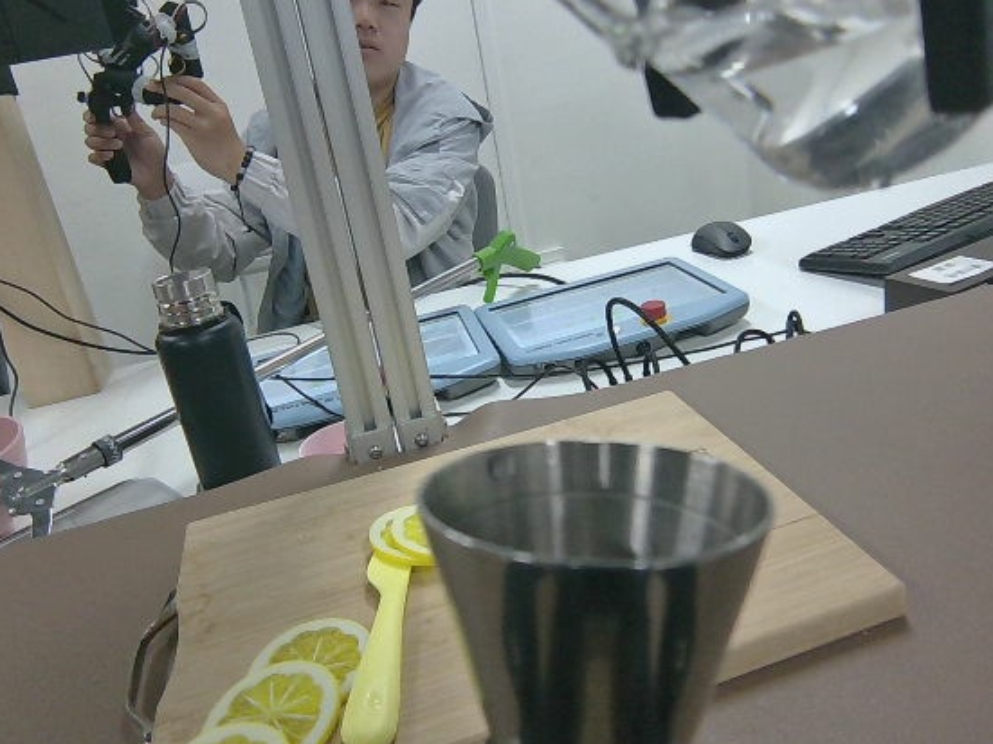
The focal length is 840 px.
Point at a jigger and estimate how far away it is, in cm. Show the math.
Position in the image: (572, 606)
Endpoints: (451, 600), (741, 600)
Size in the image = 741 − 451 = 290 px
True size ≈ 4.2 cm
Depth = focal length × true size / size in the image = 840 × 4.2 / 290 = 12.2 cm
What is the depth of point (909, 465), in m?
0.48
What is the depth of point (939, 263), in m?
0.88
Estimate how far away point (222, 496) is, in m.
0.58
